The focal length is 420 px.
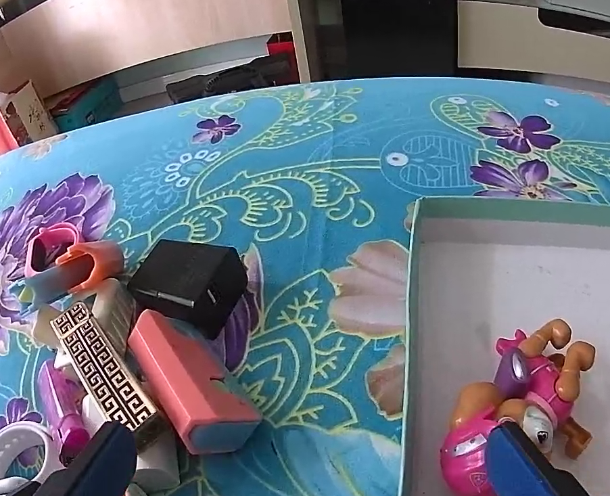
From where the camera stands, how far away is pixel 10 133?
1.098 m

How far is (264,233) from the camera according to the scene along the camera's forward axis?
24.9 cm

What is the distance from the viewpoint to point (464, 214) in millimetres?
204

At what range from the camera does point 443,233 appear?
21.2cm

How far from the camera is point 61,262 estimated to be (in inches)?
7.83

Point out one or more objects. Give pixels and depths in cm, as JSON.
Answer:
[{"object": "pup toy", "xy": [513, 397], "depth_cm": 12.9}]

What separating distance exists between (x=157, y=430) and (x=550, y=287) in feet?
0.637

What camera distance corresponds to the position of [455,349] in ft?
0.563

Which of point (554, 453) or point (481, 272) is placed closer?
point (554, 453)

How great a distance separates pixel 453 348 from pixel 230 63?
5.205ft

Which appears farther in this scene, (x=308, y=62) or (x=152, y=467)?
(x=308, y=62)

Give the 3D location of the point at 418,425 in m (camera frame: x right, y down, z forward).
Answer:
(0.046, 0.070, 0.150)

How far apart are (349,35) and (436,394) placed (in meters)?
1.170

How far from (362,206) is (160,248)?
12.1 centimetres

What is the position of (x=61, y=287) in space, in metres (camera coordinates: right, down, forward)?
(-0.131, 0.017, 0.195)

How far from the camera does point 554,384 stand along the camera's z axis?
12.6 centimetres

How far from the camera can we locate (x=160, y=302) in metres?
0.196

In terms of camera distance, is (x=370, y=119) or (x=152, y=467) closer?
(x=152, y=467)
